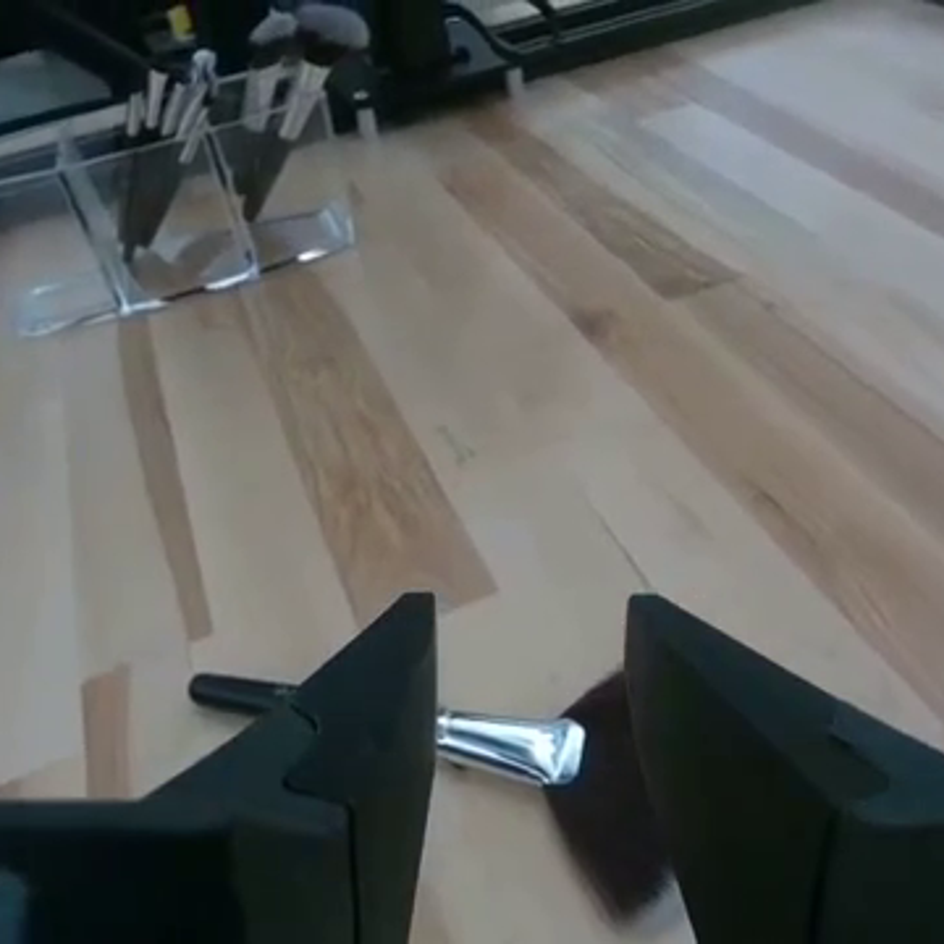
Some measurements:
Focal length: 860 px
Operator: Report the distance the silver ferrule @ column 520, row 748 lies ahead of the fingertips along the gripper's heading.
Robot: 0.086 m.
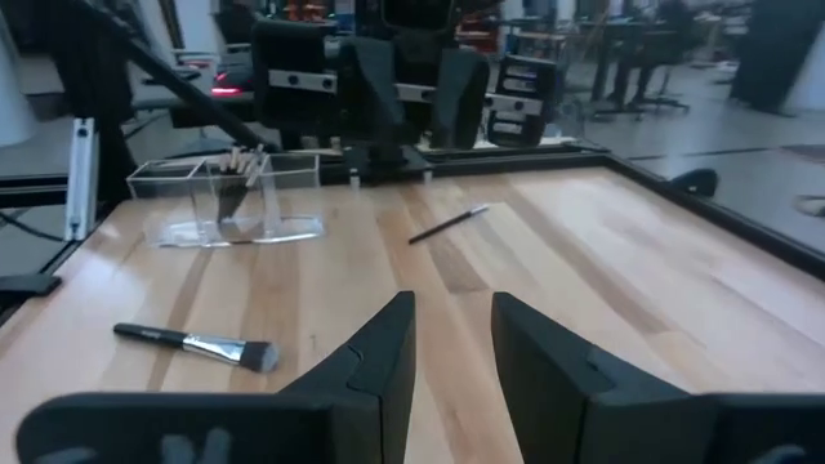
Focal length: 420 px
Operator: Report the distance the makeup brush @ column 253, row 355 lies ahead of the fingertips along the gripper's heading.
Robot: 0.147 m.
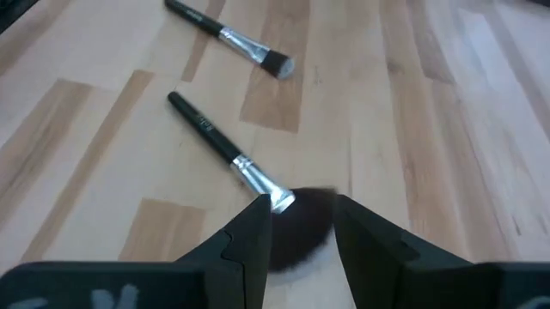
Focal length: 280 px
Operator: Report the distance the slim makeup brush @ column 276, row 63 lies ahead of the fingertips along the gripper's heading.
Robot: 0.153 m.
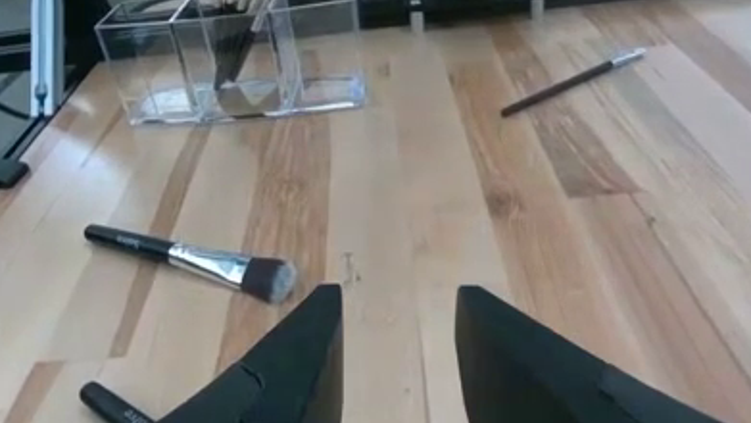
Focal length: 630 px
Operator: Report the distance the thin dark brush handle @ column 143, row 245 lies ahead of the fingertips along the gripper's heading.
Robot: 0.207 m.
